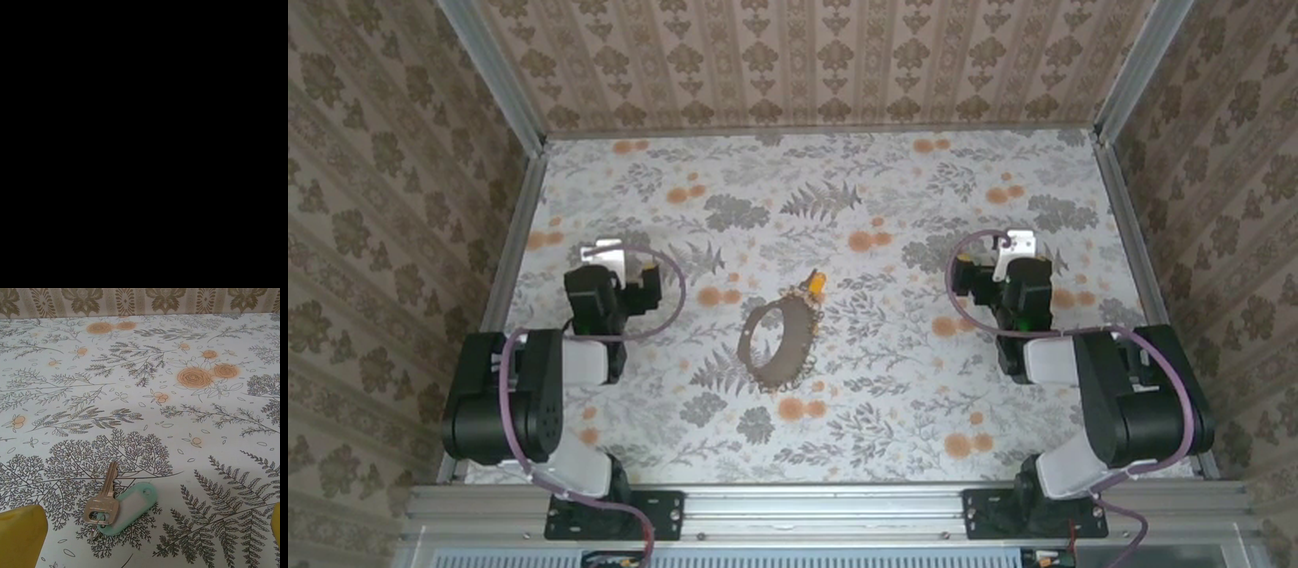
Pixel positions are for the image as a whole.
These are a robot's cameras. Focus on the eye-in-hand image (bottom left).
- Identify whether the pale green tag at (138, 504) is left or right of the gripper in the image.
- Left
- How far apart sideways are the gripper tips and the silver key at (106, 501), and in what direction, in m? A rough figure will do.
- 0.04 m left
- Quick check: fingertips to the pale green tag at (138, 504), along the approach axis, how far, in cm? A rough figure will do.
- ~6 cm
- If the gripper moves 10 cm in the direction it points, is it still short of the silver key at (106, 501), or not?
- No
